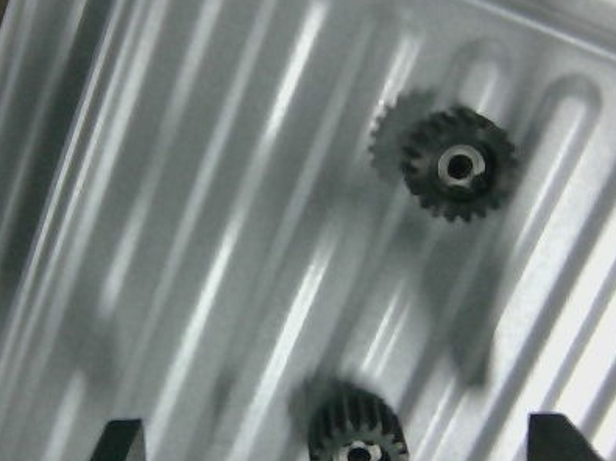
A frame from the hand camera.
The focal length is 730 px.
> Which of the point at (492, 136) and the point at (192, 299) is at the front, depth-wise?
The point at (492, 136), by the look of it.
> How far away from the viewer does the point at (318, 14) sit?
143 mm.
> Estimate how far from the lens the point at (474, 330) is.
That's 162 mm.
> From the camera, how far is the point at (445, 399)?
It's roughly 166 mm from the lens.
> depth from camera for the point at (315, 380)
The point at (315, 380) sits about 164 mm away.
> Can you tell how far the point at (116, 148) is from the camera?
The camera is 149 mm from the point at (116, 148).
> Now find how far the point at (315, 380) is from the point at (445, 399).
Just about 29 mm.
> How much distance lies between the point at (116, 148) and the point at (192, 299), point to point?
About 37 mm apart.
